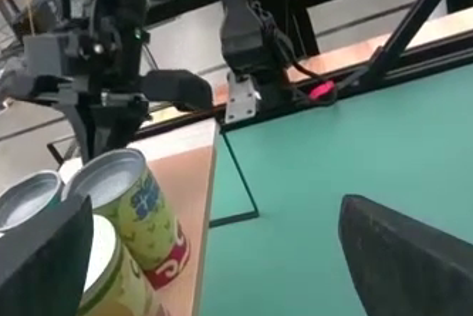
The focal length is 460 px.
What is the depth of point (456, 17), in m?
0.742
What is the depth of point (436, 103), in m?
0.592
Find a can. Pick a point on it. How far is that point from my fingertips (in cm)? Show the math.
Where the fingertips would meet: at (218, 214), depth ≈ 11.0 cm
Can: at (117, 180), depth ≈ 32.8 cm
Forward = object depth - fingertip depth = 32.8 - 11.0 = 21.8 cm
Right of the fingertips ≈ -5.2 cm
Down from the fingertips ≈ 1.4 cm
Distance = sqrt(forward^2 + right^2 + down^2) = sqrt(21.8^2 + (-5.2)^2 + 1.4^2) = 22.5 cm
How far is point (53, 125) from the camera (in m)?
3.320
